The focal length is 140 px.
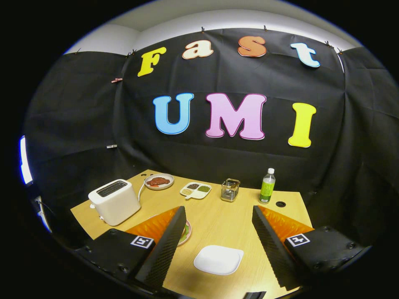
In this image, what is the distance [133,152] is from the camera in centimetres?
114.4

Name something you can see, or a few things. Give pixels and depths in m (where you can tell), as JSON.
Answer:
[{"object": "plate", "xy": [186, 232], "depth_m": 0.418}, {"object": "table", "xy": [220, 216], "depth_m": 0.526}, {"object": "black cloth booth wall", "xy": [242, 162], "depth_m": 0.798}, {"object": "toaster", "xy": [114, 201], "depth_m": 0.433}, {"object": "empty white tray", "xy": [218, 260]}]

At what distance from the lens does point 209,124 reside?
81.5 centimetres

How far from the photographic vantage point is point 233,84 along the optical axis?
0.686 meters

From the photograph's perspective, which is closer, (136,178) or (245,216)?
(245,216)

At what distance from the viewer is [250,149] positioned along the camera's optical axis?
75.7cm

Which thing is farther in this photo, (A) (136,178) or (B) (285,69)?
(A) (136,178)

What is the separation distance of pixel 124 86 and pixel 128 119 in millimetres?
407

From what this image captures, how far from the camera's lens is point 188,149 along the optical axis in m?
0.920

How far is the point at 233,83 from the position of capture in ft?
2.247

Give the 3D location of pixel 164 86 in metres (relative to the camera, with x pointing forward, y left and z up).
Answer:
(0.867, 0.273, 0.518)

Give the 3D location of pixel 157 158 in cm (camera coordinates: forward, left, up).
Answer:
(106.3, 33.9, -8.3)

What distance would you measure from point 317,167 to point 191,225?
81.4cm

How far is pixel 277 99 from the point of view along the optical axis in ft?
2.015

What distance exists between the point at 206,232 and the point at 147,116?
37.81 inches

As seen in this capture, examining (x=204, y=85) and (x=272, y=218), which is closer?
(x=272, y=218)

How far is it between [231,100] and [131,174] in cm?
113.8

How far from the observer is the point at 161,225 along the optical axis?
0.330 feet
